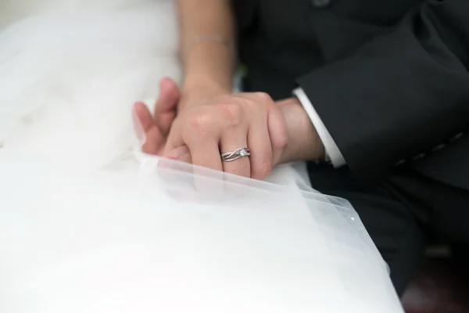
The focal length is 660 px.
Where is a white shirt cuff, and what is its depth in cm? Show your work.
Pixel: (320, 130)
Edges: (297, 88), (341, 165)
Span in the image = sqrt((341 - 297)^2 + (165 - 88)^2) = 89 px
Real span ≈ 6.5 cm
Distance = focal length * real span / span in the image = 660 * 6.5 / 89 = 48.2 cm
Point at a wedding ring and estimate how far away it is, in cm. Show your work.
Pixel: (235, 154)
Edges: (221, 158), (248, 151)
Span in the image = sqrt((248 - 221)^2 + (158 - 151)^2) = 28 px
Real span ≈ 1.9 cm
Distance = focal length * real span / span in the image = 660 * 1.9 / 28 = 44.8 cm
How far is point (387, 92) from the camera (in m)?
0.468
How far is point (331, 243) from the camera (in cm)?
42.6
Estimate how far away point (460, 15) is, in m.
0.465
